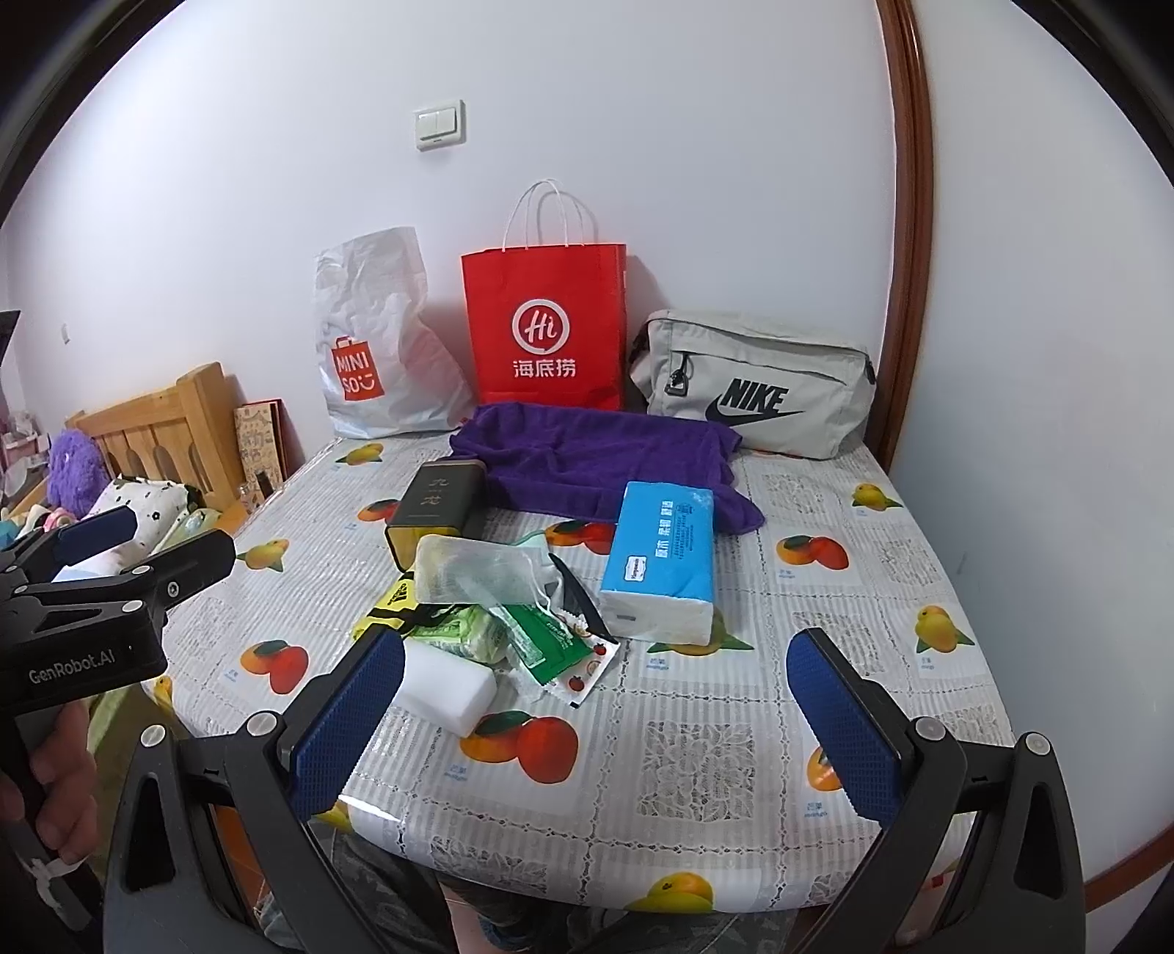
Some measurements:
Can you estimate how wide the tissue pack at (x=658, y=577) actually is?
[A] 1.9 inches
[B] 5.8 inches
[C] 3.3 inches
[C] 3.3 inches

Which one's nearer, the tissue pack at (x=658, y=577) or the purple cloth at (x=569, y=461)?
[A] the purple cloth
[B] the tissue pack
[B] the tissue pack

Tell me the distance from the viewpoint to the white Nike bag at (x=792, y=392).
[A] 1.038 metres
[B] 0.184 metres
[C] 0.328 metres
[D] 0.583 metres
[D] 0.583 metres

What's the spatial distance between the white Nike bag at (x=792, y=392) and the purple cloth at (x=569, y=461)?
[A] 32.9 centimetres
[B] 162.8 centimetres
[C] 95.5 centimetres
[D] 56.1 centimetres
[A] 32.9 centimetres

